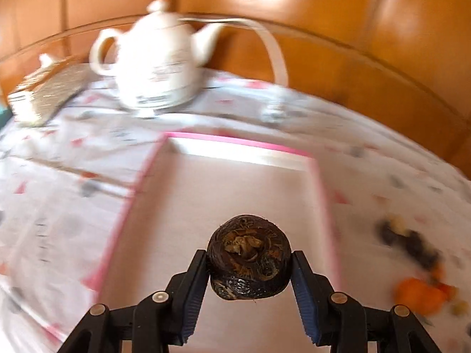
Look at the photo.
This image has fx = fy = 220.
Q: Dragging both straight at the camera, does the white electric kettle reach it before the dark lumpy fruit located at column 249, row 262?
a. no
b. yes
A: a
Q: Is the pixel column number of the white electric kettle higher than that of the image's centre column?
a. yes
b. no
A: b
Q: Sweeping upward from the bottom border of the picture, would the white electric kettle be reached after the dark lumpy fruit located at column 249, row 262?
a. no
b. yes
A: b
Q: If the arm must approach the dark lumpy fruit located at column 249, row 262 from the side without crossing over the white electric kettle in the image, should it come from the left or right?
a. left
b. right
A: b
Q: In image coordinates where y increases downward, which object has the smaller y value: the white electric kettle or the dark lumpy fruit located at column 249, row 262?
a. the dark lumpy fruit
b. the white electric kettle
A: b
Q: Cutting a taut straight cable from the camera to each object, which object, the white electric kettle or the dark lumpy fruit located at column 249, row 262, gets the shorter cable?
a. the dark lumpy fruit
b. the white electric kettle
A: a
